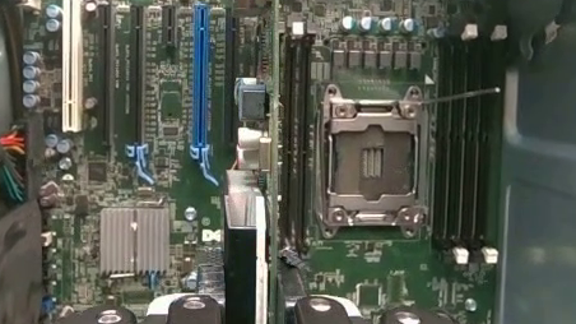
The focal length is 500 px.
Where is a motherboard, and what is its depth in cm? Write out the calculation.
Location: (151, 84)
Endpoints: (30, 110), (499, 125)
Apparent size = sqrt((499 - 30)**2 + (125 - 110)**2) = 469 px
Real size ~ 31.5 cm
Depth = focal length * real size / apparent size = 500 * 31.5 / 469 = 33.6 cm
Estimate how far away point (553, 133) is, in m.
0.297
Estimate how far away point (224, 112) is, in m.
0.328
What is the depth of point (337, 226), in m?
0.336
